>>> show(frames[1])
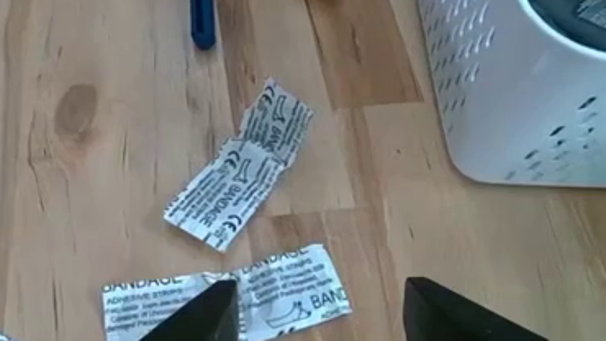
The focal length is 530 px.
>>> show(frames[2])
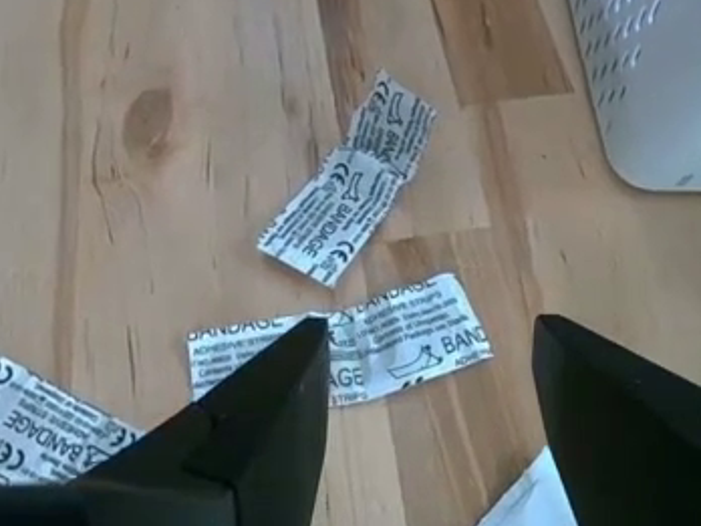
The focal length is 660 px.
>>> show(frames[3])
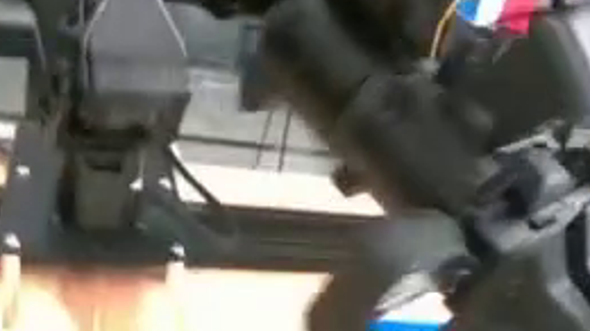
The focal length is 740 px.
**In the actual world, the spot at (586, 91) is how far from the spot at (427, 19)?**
Straight line: 62 millimeters.

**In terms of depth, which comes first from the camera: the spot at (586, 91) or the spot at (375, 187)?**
The spot at (586, 91) is nearer the lens.

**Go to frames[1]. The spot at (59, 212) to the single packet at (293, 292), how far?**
Straight line: 94 millimeters.

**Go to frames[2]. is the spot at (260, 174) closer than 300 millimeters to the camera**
Yes.

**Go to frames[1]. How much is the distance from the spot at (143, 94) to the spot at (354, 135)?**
Roughly 94 millimeters in a straight line.

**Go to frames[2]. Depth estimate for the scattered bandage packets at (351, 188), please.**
Close to 215 millimeters.

